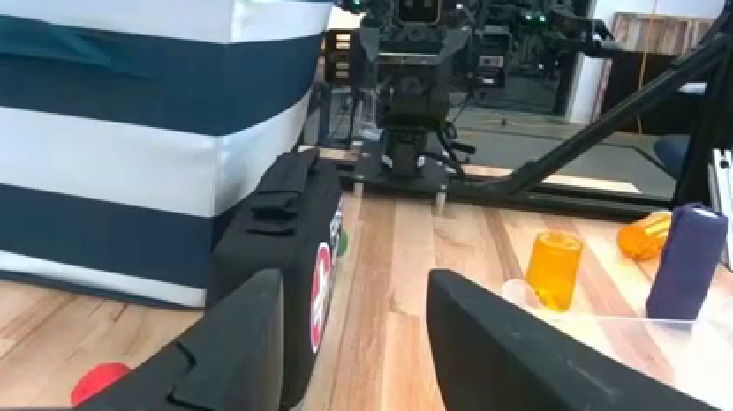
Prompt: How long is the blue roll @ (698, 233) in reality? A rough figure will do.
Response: Estimated 10 centimeters.

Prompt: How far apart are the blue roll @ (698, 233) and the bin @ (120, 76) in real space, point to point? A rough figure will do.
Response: I get 48 centimeters.

